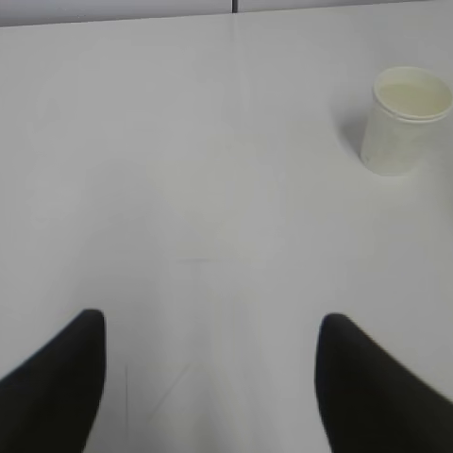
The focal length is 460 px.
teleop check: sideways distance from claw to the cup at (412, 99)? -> 18.0 centimetres right
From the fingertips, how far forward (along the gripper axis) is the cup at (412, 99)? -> 32.6 centimetres
